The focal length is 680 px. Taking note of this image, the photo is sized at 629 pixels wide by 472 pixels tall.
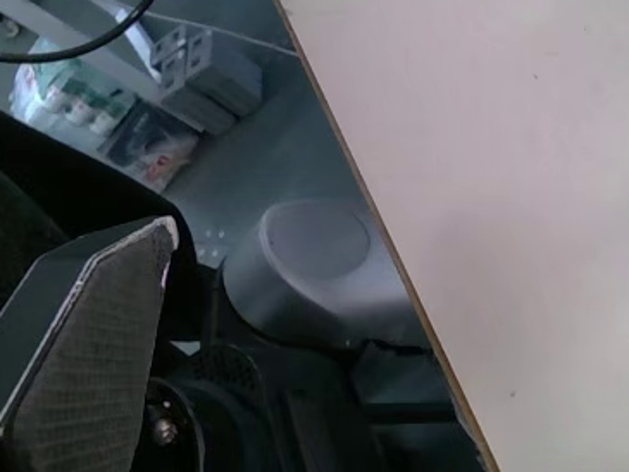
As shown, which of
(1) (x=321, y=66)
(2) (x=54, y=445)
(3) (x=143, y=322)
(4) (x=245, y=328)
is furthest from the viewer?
(4) (x=245, y=328)

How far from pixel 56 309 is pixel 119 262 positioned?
0.57 inches

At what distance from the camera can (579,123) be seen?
173 mm

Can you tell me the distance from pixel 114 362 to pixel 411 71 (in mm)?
164

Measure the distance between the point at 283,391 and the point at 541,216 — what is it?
167mm

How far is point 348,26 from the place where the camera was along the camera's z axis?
9.82 inches

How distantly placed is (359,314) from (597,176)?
26.2cm

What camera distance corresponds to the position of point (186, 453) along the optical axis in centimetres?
23.6

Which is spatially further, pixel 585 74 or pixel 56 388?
pixel 585 74

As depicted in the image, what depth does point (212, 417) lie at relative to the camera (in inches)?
10.08

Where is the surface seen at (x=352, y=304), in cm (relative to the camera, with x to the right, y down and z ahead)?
(2.3, 4.1, 41.3)

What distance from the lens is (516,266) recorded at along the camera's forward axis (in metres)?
0.166

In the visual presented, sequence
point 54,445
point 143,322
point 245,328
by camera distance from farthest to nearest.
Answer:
1. point 245,328
2. point 143,322
3. point 54,445

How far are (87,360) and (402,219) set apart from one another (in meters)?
0.134

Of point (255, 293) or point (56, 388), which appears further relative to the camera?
point (255, 293)

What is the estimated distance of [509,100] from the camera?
19.1 centimetres

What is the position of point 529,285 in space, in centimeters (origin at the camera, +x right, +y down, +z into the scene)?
(5.2, 1.2, 16.1)

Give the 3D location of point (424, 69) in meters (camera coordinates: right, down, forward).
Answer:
(0.036, -0.055, 0.217)

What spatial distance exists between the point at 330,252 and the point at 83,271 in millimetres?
353

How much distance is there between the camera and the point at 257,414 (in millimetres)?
280

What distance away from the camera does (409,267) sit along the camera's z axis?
189 millimetres

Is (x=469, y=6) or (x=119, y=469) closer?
(x=119, y=469)

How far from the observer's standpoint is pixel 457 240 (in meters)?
0.182
